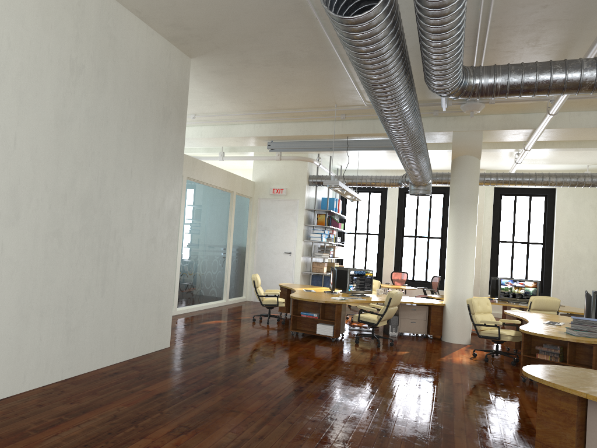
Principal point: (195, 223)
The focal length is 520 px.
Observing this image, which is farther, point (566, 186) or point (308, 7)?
point (566, 186)

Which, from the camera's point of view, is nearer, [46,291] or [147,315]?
[46,291]

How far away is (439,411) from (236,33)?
17.0 ft

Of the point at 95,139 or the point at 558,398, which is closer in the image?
the point at 558,398

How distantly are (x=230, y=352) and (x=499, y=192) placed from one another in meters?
12.3

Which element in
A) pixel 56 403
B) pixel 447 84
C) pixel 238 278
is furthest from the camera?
pixel 238 278

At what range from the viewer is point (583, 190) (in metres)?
14.8

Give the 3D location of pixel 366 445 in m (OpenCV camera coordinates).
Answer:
(1.46, 1.88, 4.40)

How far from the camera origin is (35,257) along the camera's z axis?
5224 mm

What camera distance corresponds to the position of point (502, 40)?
21.5 ft

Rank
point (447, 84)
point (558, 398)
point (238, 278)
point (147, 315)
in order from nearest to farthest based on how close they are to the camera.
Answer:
point (558, 398)
point (447, 84)
point (147, 315)
point (238, 278)

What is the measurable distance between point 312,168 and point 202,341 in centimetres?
832

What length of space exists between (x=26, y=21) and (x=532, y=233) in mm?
23594

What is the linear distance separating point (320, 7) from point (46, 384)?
521 cm

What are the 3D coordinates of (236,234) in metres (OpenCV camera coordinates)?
(1.15, 0.28, 14.39)

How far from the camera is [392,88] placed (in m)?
5.38

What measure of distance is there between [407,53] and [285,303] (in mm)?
8013

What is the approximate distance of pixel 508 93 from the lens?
538 centimetres

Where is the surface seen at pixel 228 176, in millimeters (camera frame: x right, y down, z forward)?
(860, -1237, 13463)

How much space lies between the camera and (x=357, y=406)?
548 centimetres

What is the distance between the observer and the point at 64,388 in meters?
5.39

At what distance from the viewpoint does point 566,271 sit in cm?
1485

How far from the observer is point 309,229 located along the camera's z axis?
15.3 meters
